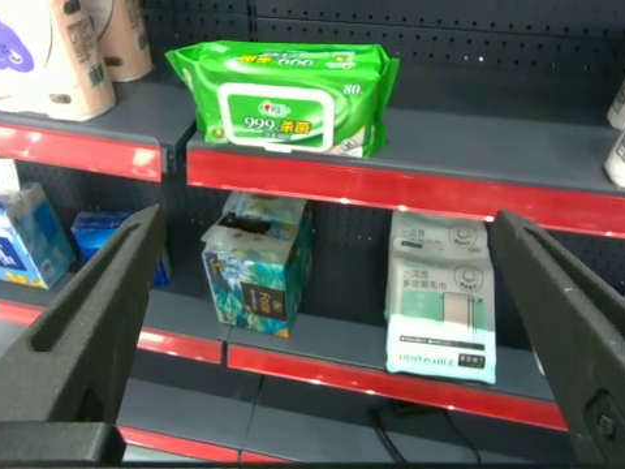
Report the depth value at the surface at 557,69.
0.616 m.
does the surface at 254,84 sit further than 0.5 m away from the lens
No.
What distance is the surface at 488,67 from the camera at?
0.633 m.
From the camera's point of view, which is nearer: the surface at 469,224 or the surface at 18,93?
The surface at 18,93.
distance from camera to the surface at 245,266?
0.629 m.
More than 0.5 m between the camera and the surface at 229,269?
Yes.
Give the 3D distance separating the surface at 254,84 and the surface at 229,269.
0.315 m.
